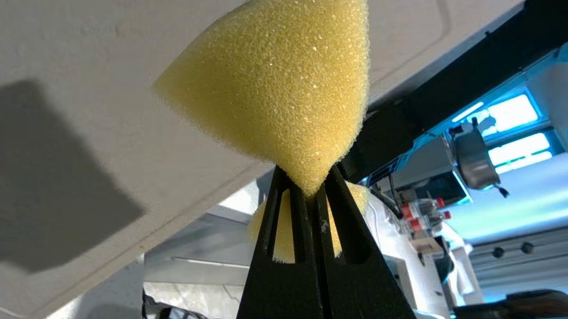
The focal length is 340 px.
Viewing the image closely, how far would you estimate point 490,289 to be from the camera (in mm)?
4523

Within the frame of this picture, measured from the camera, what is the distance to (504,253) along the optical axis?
4487mm

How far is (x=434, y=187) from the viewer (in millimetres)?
1298

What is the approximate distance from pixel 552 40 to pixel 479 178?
1.125 metres

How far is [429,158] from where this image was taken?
1194mm

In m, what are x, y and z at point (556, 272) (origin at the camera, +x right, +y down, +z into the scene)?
(3.356, 1.403, 4.152)

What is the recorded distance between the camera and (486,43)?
0.420 m

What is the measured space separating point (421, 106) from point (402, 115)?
0.028 metres

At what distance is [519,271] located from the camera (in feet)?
14.333

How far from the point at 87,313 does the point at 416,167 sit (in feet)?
3.684

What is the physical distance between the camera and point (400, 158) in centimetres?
50.3

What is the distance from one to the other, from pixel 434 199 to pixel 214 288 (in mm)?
993

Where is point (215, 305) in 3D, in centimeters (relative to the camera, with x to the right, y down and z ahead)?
(-29.6, 64.0, 145.3)

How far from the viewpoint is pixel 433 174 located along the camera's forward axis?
117.6 centimetres

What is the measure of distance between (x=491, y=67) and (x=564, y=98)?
1323 mm

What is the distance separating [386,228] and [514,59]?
3.216 ft

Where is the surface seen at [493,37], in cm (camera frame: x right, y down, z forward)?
(25.1, -14.7, 41.6)

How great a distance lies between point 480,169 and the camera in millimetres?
1353
